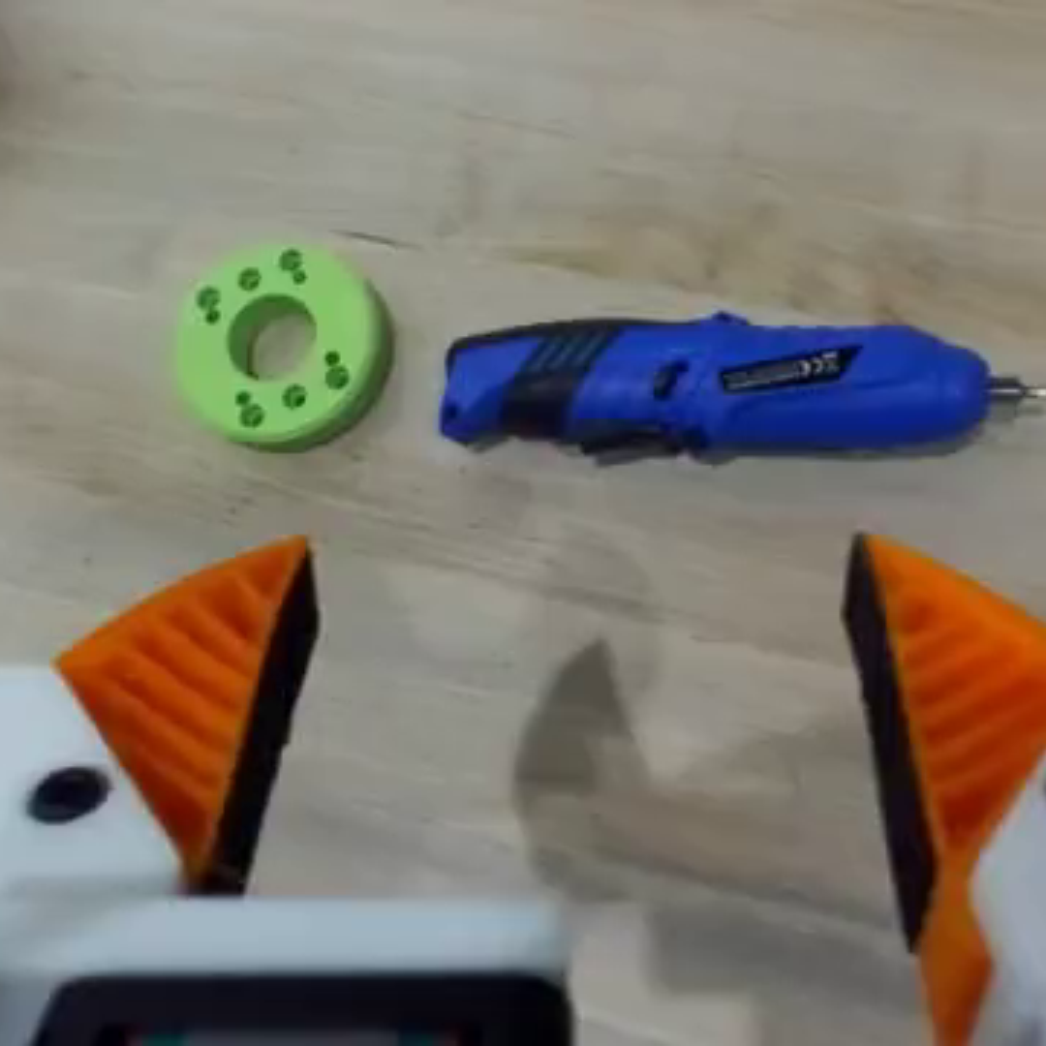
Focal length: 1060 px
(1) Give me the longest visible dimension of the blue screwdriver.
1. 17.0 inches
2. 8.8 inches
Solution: 2.
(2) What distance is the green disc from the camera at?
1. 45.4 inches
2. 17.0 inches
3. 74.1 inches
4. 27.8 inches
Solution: 2.
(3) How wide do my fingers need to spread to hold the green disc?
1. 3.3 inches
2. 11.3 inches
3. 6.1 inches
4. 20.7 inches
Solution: 1.
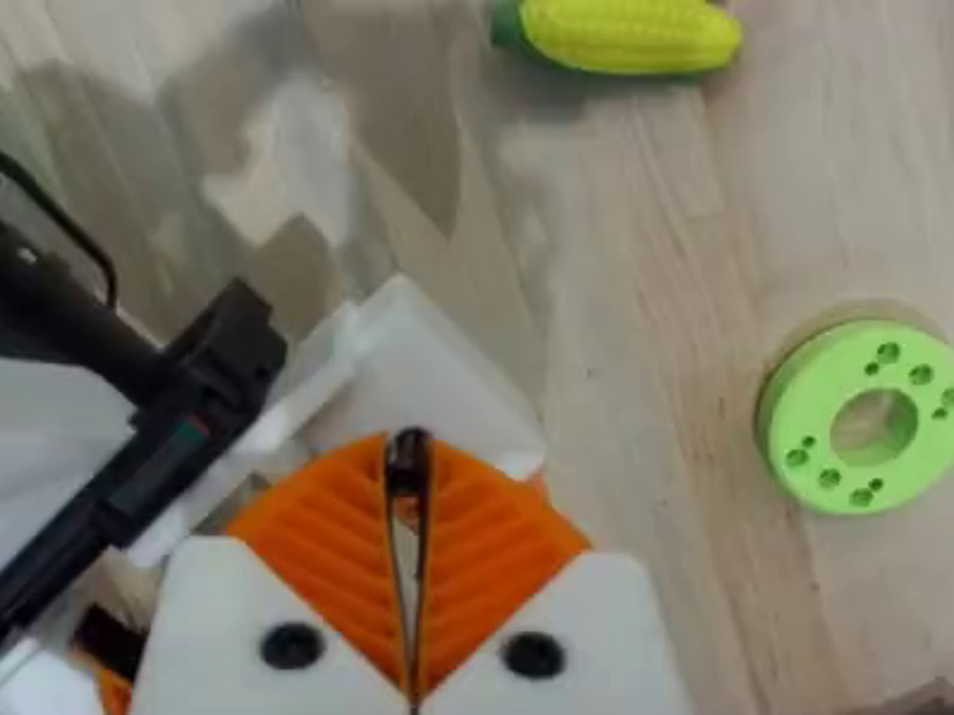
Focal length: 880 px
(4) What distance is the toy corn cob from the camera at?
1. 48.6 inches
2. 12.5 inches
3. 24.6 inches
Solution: 2.
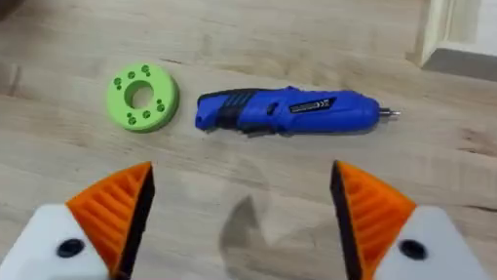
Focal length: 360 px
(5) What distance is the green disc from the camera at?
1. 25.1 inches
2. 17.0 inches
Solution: 2.
